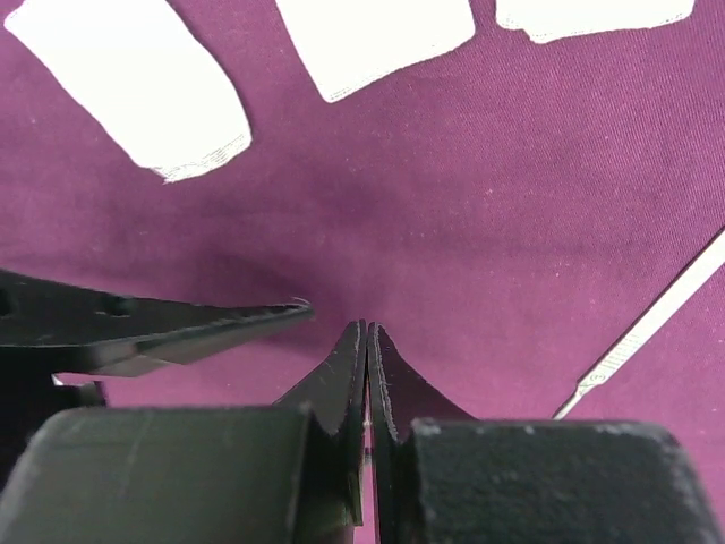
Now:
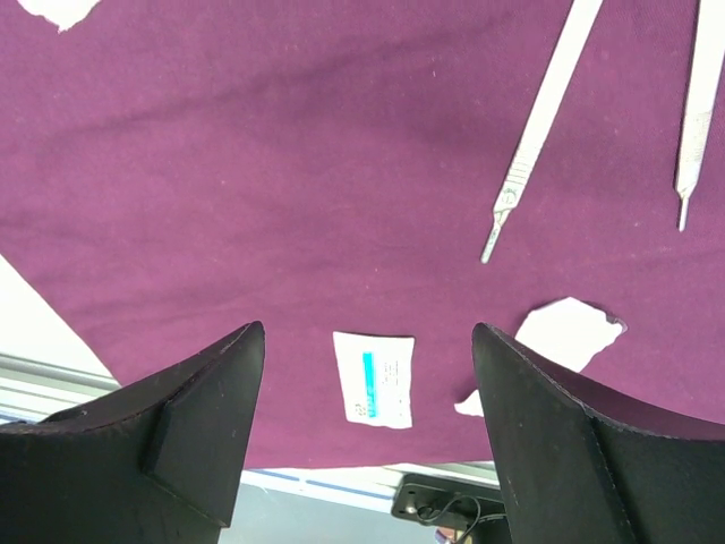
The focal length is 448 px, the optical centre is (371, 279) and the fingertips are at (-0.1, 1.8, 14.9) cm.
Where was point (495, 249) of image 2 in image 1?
[570, 411]
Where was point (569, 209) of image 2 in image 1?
[653, 391]
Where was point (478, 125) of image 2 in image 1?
[586, 318]
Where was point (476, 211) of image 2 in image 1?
[561, 382]
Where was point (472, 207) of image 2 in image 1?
[559, 379]
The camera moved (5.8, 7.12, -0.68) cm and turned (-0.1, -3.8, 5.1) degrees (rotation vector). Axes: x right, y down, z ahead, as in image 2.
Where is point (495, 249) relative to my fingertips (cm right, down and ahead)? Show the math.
In image 1: (570, 411)
Lens distortion: small
With the camera's turn undone = (570, 411) rotated by (0.1, 3.8, -5.1) degrees = (618, 394)
Shift in y = 394 - 249 = 145 px
Pixels from centre = 394 - 279 = 115 px
Depth = (focal length * move down - pixels from centre * move ahead) / shift = (448 * 7.12 - 115 * (-0.68)) / 145 = (3189.76 - (-78.2)) / 145 = 3267.96 / 145 = 22.5 cm
Right of the camera = (x - centre x) * depth / focal length = (495 - 371) * 22.5 / 448 = 6.2 cm
Down from the camera = (y - centre y) * depth / focal length = (249 - 279) * 22.5 / 448 = -1.5 cm
From the fingertips = (right, down, depth) - fingertips = (6.2, -1.5, 22.5) - (-0.1, 1.8, 14.9) = (6.3, -3.3, 7.6) cm
Is that point where the fingertips would close? no
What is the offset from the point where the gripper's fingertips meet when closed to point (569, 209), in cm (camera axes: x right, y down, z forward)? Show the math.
In image 1: (653, 391)
Lens distortion: small
With the camera's turn undone = (653, 391) rotated by (0.1, 3.8, -5.1) degrees = (706, 367)
Shift in y = 367 - 209 = 158 px
Pixels from centre = 367 - 279 = 88 px
Depth = (focal length * move down - pixels from centre * move ahead) / shift = (448 * 7.12 - 88 * (-0.68)) / 158 = (3189.76 - (-59.84)) / 158 = 3249.6 / 158 = 20.6 cm
Right of the camera = (x - centre x) * depth / focal length = (569 - 371) * 20.6 / 448 = 9.1 cm
Down from the camera = (y - centre y) * depth / focal length = (209 - 279) * 20.6 / 448 = -3.2 cm
From the fingertips = (right, down, depth) - fingertips = (9.1, -3.2, 20.6) - (-0.1, 1.8, 14.9) = (9.2, -5.0, 5.7) cm
Is that point where the fingertips would close? no
